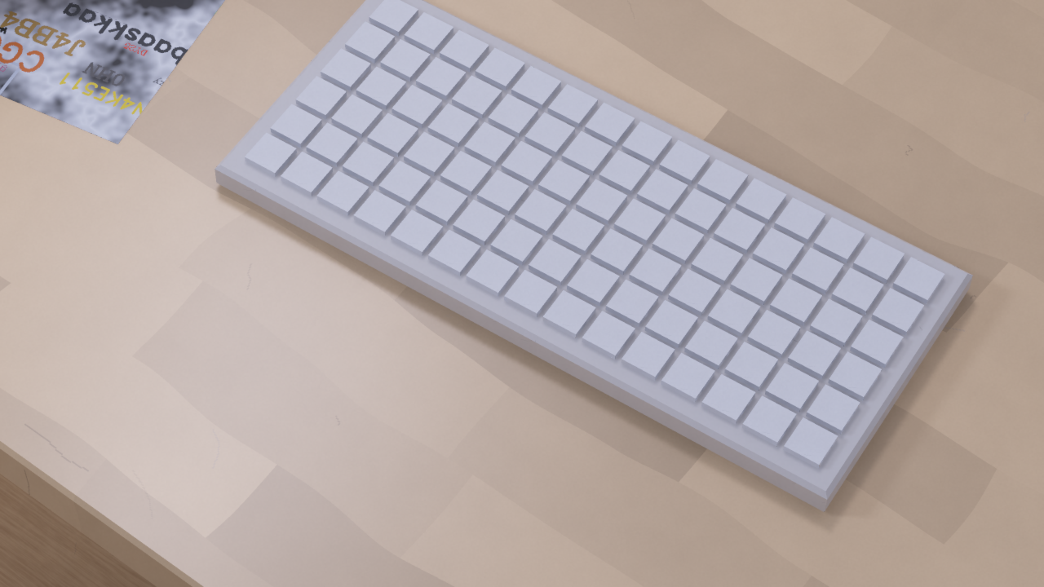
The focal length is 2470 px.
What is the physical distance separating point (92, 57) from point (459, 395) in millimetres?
245

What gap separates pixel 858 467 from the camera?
1006 mm

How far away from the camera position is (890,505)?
0.996 m

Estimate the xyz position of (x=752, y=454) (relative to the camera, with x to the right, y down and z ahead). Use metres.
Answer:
(0.092, 0.065, 0.993)

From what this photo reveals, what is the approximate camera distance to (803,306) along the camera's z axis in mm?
1029

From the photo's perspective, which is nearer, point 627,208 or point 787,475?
point 787,475

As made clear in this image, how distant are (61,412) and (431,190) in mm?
182

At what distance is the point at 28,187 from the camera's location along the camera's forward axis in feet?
3.533

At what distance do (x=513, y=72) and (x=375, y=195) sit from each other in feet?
0.296

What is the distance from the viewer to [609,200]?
3.472 ft

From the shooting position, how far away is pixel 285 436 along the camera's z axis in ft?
3.308

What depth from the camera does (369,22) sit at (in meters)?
1.116

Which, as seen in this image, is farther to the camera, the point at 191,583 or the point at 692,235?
the point at 692,235

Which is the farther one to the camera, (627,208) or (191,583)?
(627,208)

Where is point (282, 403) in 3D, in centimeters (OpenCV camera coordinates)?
(-9.8, 4.5, 101.7)

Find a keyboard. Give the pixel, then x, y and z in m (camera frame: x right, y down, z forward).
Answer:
(601, 240), at (0.034, -0.022, 1.046)

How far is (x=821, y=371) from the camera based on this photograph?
1011 millimetres

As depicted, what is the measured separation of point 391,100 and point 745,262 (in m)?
0.173
